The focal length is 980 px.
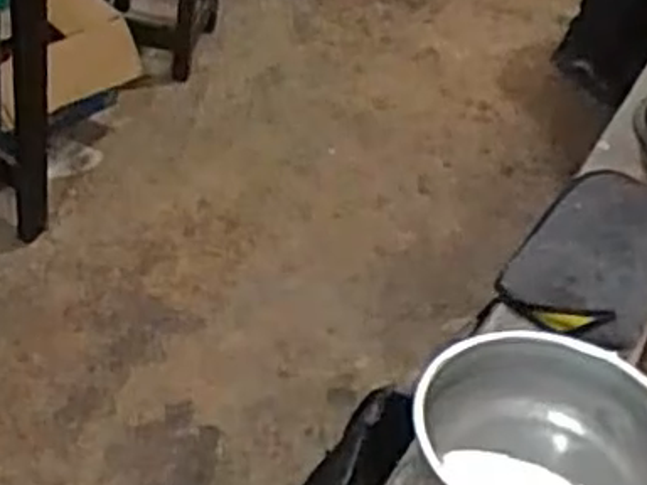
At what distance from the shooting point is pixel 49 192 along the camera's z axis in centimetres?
199.8

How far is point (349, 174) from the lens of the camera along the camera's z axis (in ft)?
6.956

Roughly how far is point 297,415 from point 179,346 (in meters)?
0.247

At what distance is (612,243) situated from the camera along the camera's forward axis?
0.993 m

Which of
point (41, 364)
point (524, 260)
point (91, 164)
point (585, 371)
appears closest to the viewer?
point (585, 371)

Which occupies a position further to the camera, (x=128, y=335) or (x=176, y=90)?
(x=176, y=90)

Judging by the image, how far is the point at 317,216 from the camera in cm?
199.8

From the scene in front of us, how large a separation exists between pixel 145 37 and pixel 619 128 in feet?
4.384

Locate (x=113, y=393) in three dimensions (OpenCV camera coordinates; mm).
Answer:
(-361, 260, 1673)

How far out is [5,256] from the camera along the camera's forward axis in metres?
1.810

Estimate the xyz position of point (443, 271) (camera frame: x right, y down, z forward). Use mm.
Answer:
(231, 56, 1961)

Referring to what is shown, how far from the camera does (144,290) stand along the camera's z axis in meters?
1.826

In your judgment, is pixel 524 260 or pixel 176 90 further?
pixel 176 90

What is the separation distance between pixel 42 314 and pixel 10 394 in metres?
0.186

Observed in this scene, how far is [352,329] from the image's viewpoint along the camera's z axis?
72.81 inches

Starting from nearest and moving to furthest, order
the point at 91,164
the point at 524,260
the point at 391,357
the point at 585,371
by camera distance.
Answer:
the point at 585,371 → the point at 524,260 → the point at 391,357 → the point at 91,164

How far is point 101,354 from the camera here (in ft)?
5.602

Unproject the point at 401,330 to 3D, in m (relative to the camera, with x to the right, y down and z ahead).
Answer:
(0.141, 0.162, 1.845)

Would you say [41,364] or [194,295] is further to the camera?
[194,295]

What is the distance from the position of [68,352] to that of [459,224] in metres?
0.839

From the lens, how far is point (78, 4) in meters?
1.942

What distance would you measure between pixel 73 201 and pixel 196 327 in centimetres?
36.2

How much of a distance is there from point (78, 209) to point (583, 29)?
55.49 inches
